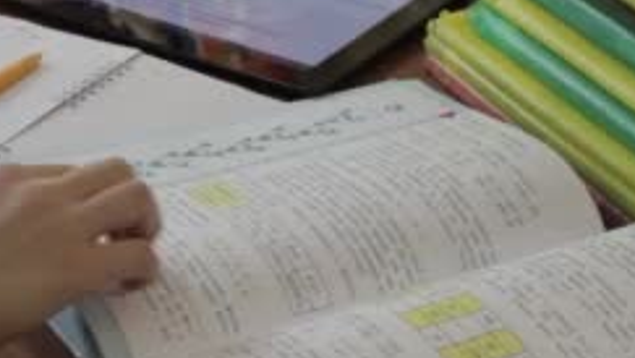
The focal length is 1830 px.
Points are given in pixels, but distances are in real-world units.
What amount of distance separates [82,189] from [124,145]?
0.41 feet

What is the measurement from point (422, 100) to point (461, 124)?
4 centimetres

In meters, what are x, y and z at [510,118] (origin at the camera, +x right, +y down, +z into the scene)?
(0.10, -0.03, 0.99)

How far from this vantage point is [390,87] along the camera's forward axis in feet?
3.29

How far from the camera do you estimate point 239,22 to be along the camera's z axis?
1077 mm

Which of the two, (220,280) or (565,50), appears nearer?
(220,280)

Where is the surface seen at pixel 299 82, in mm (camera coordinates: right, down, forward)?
(-10, -54, 1014)

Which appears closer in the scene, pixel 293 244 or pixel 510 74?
pixel 293 244

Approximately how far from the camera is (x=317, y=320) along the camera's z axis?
80cm

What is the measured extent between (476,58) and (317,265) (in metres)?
0.23

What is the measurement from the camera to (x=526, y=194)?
89cm

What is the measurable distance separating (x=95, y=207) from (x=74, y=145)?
155 mm

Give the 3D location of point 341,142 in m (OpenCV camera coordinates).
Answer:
(0.01, -0.02, 0.93)

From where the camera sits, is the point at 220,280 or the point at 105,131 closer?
the point at 220,280

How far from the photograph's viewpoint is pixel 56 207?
2.63 feet

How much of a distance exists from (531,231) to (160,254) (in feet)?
0.59

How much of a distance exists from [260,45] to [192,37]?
0.04 metres

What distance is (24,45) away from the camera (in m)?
1.04

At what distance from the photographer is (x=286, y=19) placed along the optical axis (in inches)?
42.5

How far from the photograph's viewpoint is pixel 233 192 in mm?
875

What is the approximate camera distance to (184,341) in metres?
0.78
